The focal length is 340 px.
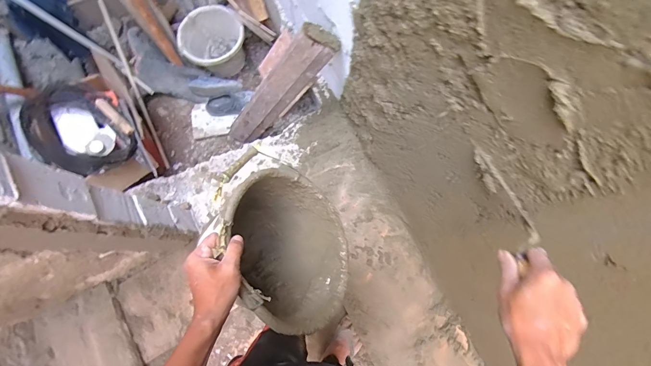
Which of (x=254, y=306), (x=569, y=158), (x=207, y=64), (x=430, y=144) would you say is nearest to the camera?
(x=569, y=158)

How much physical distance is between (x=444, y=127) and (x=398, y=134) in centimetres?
23.7

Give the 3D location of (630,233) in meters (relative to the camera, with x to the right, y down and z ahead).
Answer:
(0.365, 0.060, 0.407)

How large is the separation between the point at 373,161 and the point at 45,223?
949 mm

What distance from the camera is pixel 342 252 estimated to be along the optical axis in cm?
69.4

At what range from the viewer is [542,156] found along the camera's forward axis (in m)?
0.466

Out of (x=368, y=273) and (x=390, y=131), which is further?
(x=368, y=273)

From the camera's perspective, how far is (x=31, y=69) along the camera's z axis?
160.8cm

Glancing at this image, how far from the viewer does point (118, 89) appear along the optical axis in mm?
1355

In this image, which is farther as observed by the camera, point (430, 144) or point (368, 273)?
point (368, 273)

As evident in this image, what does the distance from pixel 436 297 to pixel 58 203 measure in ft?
3.674

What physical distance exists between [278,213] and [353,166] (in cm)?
62.1

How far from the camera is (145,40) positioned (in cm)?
163.7

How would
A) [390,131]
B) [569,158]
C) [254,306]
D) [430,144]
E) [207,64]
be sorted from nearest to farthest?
[569,158]
[254,306]
[430,144]
[390,131]
[207,64]

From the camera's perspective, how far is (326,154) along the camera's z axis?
4.396ft

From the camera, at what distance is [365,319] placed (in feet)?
3.991

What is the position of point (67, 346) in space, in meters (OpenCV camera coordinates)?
(-0.893, 0.564, 1.176)

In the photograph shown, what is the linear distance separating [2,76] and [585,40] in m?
2.061

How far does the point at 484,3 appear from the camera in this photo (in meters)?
0.438

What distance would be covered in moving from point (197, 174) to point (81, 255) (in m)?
0.564

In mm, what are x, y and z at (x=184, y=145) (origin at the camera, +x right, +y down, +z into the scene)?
(-653, -175, 1575)

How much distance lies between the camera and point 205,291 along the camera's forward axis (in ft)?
1.515
